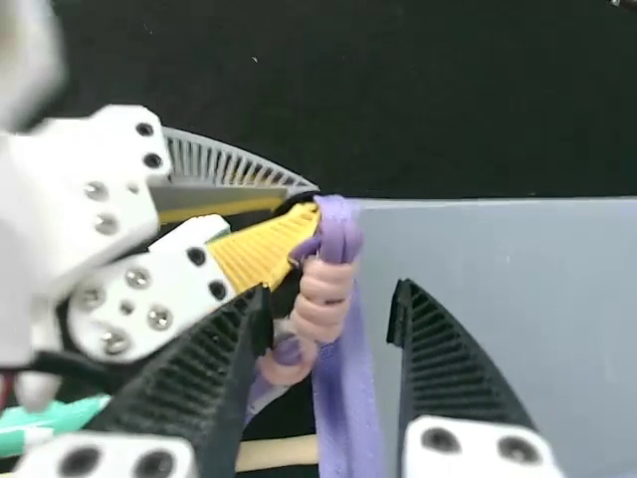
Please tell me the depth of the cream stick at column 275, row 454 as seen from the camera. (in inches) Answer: I'd say 7.7 inches.
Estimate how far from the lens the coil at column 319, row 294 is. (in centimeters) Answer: 13.3 centimeters, roughly.
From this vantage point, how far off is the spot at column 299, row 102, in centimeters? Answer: I'd say 28.4 centimeters.
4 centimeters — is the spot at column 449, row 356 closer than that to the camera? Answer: No.
